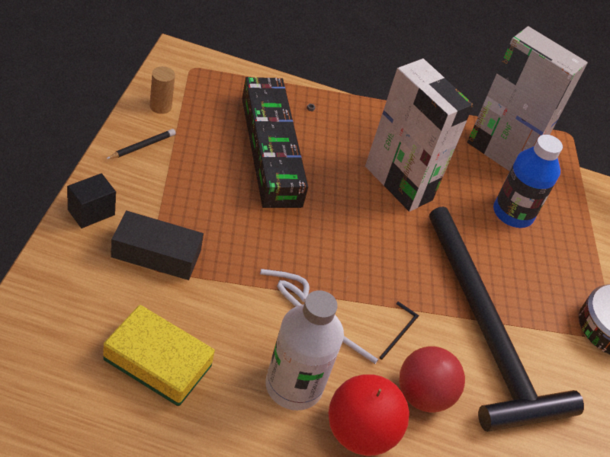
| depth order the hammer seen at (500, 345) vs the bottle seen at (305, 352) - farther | the hammer |
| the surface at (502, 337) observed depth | 100.2 cm |
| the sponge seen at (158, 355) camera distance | 90.5 cm |
